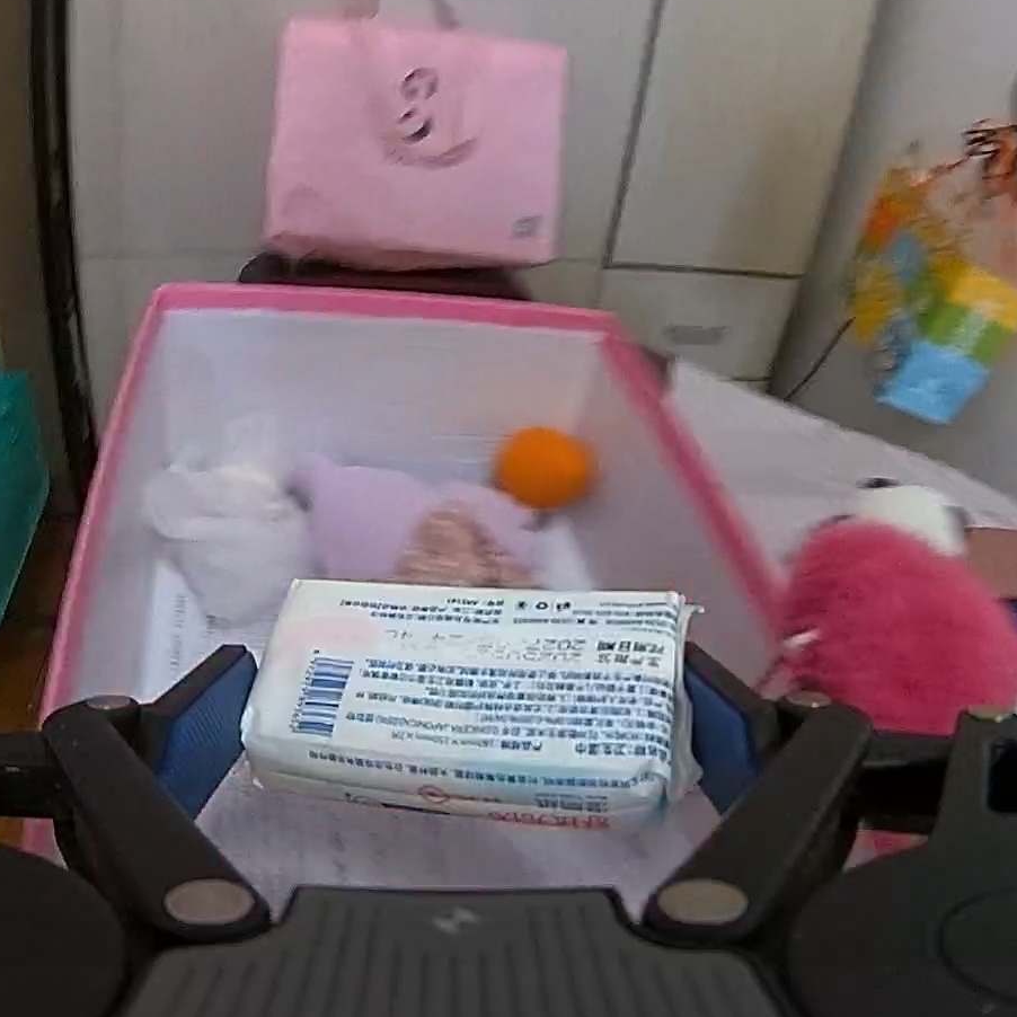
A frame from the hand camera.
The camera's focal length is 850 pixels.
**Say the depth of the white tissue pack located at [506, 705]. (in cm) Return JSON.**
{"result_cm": 12.8}

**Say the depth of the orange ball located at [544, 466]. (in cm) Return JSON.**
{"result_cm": 38.9}

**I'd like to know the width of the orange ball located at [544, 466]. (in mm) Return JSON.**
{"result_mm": 45}

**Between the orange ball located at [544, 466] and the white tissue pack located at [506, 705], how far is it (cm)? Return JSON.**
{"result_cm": 26.6}

